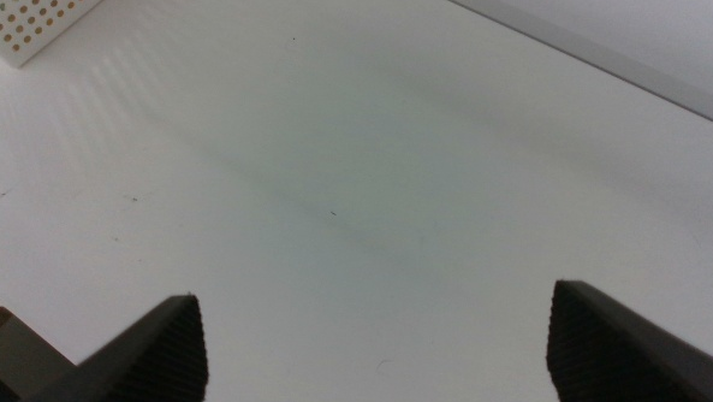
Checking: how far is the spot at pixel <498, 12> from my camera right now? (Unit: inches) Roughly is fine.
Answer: 27
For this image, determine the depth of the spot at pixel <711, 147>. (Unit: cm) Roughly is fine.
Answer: 58
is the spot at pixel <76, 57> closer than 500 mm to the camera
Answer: no
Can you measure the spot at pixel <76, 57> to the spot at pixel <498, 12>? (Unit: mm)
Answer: 502
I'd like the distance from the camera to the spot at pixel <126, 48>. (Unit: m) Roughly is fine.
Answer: 0.61
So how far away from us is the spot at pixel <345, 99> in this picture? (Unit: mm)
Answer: 592
